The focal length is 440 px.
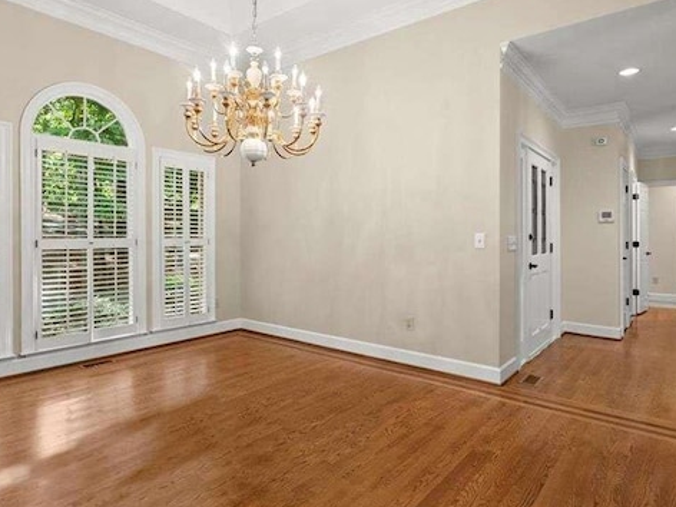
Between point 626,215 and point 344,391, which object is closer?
point 344,391

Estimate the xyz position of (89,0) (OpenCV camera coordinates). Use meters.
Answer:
(-2.43, -2.47, 4.23)

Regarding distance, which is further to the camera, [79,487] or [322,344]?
[322,344]

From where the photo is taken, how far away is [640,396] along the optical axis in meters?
3.66

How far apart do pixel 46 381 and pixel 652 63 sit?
20.8 ft

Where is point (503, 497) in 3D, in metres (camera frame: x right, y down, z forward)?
(0.81, 1.20, 2.23)

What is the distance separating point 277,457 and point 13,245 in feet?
10.3

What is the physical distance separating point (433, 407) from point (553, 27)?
3124mm

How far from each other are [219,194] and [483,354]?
3736 mm

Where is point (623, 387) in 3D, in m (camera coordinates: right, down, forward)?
(2.43, 1.14, 3.86)

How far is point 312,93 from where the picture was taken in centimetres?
513

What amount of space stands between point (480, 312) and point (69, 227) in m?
3.99

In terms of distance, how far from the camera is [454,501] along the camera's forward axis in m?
2.19

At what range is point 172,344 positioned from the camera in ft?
17.1

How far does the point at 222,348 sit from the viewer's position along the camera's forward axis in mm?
5059

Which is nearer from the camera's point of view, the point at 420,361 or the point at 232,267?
the point at 420,361

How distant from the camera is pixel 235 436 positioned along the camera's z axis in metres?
2.85

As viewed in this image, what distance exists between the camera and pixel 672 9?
10.7ft

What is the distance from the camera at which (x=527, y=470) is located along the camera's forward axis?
2.49 metres

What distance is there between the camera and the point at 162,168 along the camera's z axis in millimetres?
5060

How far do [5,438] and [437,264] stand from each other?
3.53 meters

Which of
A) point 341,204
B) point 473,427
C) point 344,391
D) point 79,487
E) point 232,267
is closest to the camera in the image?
point 79,487

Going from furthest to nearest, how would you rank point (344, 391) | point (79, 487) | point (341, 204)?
point (341, 204) > point (344, 391) > point (79, 487)
